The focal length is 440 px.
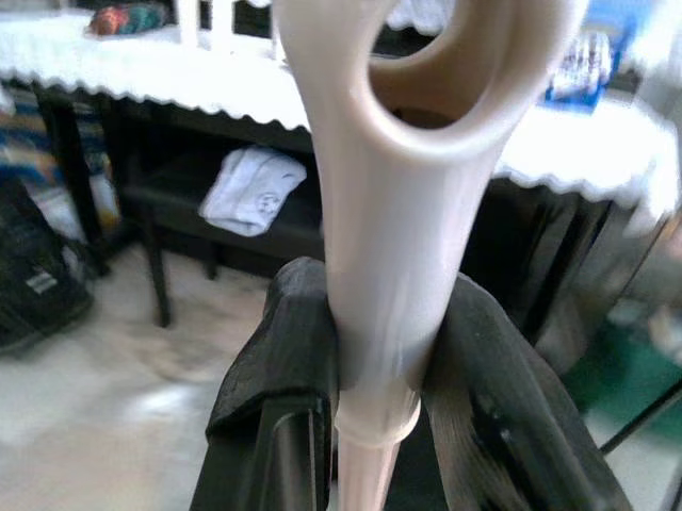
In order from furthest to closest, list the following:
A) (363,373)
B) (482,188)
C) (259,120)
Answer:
(259,120) → (363,373) → (482,188)

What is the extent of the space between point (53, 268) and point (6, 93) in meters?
0.408

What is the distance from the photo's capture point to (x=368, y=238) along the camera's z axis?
63 millimetres

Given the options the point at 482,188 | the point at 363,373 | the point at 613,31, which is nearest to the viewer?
the point at 482,188

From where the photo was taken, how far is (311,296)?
7.8 cm

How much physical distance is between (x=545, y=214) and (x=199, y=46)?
2.772ft

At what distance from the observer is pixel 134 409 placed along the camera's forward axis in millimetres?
963

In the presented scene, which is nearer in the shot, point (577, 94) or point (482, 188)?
point (482, 188)

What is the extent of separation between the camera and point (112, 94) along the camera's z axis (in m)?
0.892

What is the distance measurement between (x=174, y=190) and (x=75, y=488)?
2.016 feet

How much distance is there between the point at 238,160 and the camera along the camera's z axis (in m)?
0.910

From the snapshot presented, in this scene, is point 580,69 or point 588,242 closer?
point 580,69

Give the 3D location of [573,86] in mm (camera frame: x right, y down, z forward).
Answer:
(388, -285, 732)

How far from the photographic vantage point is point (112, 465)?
2.824 ft

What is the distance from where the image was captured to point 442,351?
0.243 ft

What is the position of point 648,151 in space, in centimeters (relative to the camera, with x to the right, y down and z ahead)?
(48.1, -16.3, 68.4)

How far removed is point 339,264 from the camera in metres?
0.069

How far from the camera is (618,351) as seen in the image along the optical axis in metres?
1.013

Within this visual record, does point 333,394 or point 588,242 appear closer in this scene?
point 333,394

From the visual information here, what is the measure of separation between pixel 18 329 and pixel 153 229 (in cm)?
37.7

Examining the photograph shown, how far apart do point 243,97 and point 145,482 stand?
2.533 ft

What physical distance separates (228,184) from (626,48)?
2.419 feet

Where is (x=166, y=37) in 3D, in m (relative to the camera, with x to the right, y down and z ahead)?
(-0.385, -0.467, 0.927)
